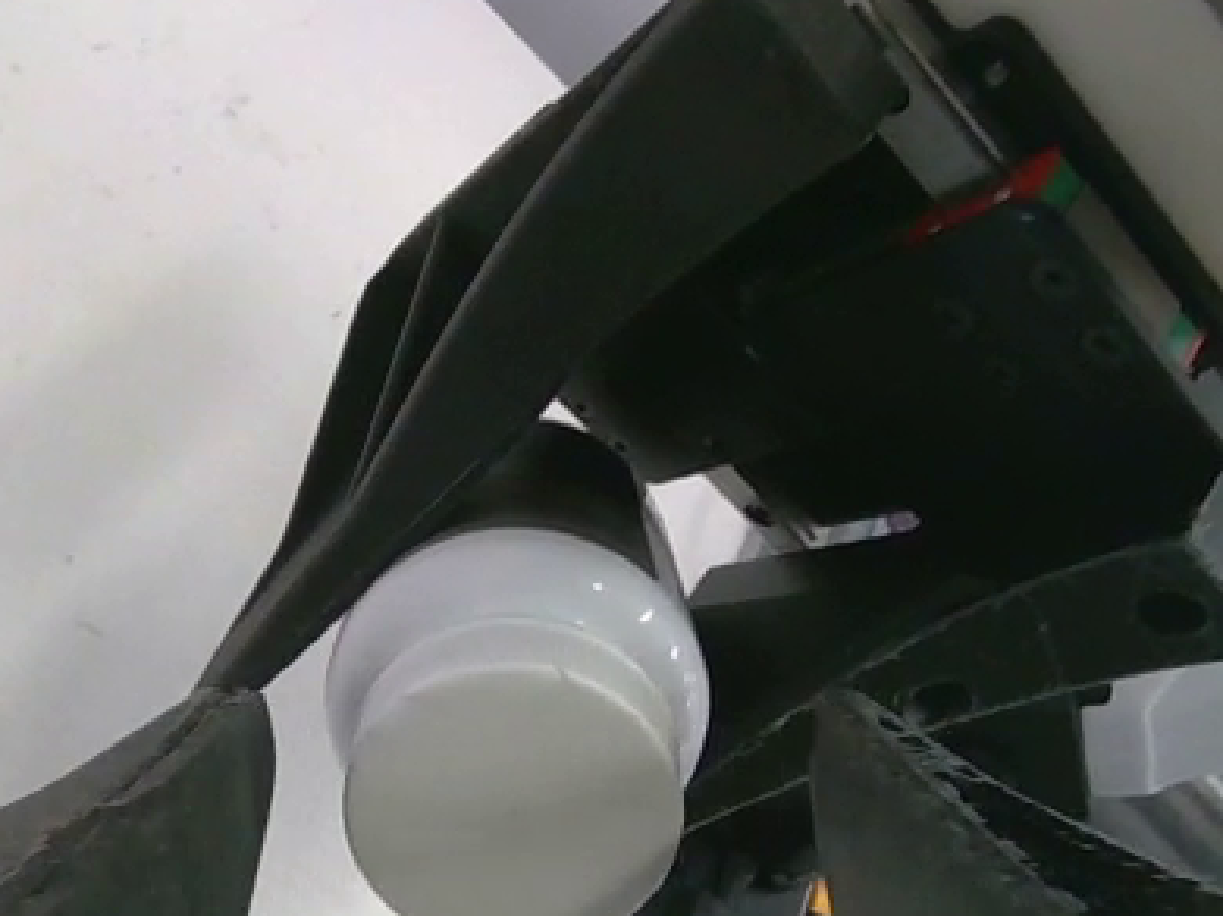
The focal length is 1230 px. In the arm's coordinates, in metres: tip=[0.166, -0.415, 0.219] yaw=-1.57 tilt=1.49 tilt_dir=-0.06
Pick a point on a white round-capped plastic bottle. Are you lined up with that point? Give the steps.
White round-capped plastic bottle: pixel (515, 694)
Going straight down, the gripper lands at: (535, 716)
Error right in the picture ≈ -0.011 m
Error up in the picture ≈ -0.005 m
Picture right, in the arm's axes = (cos(yaw), sin(yaw)) = (cos(-1.57), sin(-1.57)) = (0.001, -1.000)
Picture up, in the arm's axes = (-sin(yaw), cos(yaw)) = (1.000, 0.001)
Move = error right × picture right + error up × picture up = -0.011 × (0.001, -1.000) + (-0.005) × (1.000, 0.001) = (-0.005, 0.011) m
New position = tip + move = (0.166, -0.415) + (-0.005, 0.011) = (0.161, -0.404) m
Length of the move = √((-0.005)² + 0.011²) = 0.012 m
Lined up (within 0.02 m)? 0.012 < 0.02, so yes
